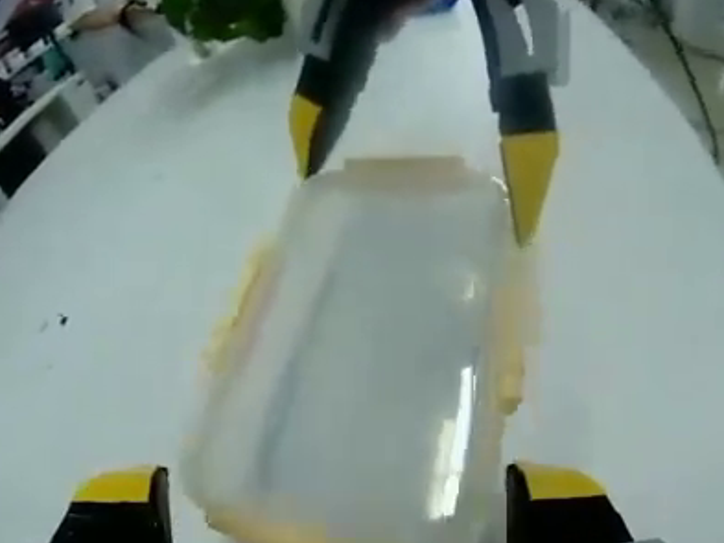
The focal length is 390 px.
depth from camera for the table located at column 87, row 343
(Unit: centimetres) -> ~26.9 centimetres
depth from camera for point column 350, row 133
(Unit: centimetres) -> ~36.2 centimetres
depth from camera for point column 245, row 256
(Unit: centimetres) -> ~28.4 centimetres
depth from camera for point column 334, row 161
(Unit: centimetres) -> ~33.7 centimetres
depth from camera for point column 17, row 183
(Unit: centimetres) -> ~204.0 centimetres
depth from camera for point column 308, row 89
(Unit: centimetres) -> ~17.6 centimetres
